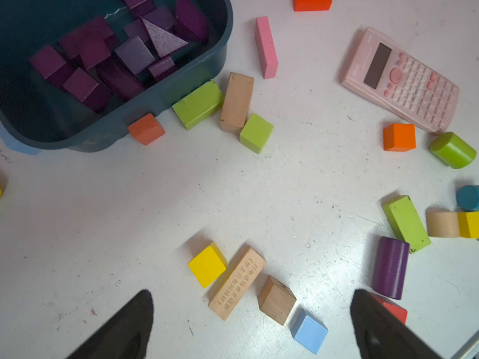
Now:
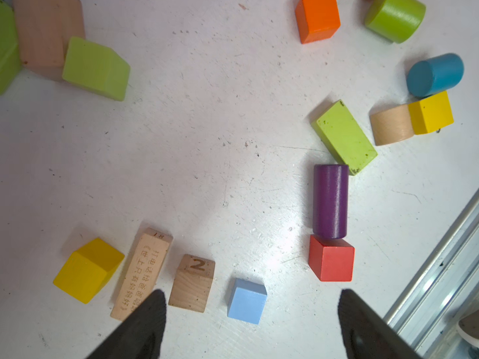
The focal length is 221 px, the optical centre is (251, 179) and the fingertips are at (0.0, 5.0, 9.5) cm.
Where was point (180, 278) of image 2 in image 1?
[273, 290]
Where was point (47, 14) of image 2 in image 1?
[243, 98]
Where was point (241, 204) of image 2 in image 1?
[319, 249]
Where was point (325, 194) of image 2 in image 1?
[388, 261]
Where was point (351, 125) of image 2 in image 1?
[413, 215]
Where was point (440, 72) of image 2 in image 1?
out of view
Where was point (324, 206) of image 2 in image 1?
[386, 270]
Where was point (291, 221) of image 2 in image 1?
[355, 275]
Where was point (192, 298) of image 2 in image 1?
[278, 310]
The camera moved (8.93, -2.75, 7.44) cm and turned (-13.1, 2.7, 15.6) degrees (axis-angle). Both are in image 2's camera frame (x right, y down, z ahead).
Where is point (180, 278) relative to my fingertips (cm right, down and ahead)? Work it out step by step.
Match in image 1: (273, 290)
Lens distortion: small
Without the rotation = (273, 290) rotated by (13.1, -2.7, -15.6) degrees = (281, 225)
Parallax in x = 281 - 180 = 101 px
Pixels from centre = 281 - 251 = 30 px
Depth = (focal length × move right - pixels from centre × move ahead) / parallax = (221 × 8.93 - 30 × 7.44) / 101 = (1973.53 - 223.2) / 101 = 1750.33 / 101 = 17.3 cm
Right of the camera ≈ -5.6 cm
Down from the camera ≈ 7.3 cm
From the fingertips = (right, down, depth) - fingertips = (-5.6, 7.3, 17.3) - (0.0, 5.0, 9.5) = (-5.6, 2.3, 7.8) cm
Between the fingers? no
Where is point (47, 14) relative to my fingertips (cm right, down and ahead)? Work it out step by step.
Match in image 1: (243, 98)
Lens distortion: small
Without the rotation = (243, 98) rotated by (13.1, -2.7, -15.6) degrees = (199, 42)
Parallax in x = 199 - 47 = 152 px
Pixels from centre = 199 - 251 = -52 px
Depth = (focal length × move right - pixels from centre × move ahead) / parallax = (221 × 8.93 - (-52) × 7.44) / 152 = (1973.53 - (-386.88)) / 152 = 2360.41 / 152 = 15.5 cm
Right of the camera ≈ -14.4 cm
Down from the camera ≈ -10.8 cm
From the fingertips = (right, down, depth) - fingertips = (-14.4, -10.8, 15.5) - (0.0, 5.0, 9.5) = (-14.4, -15.8, 6.0) cm
Between the fingers? no
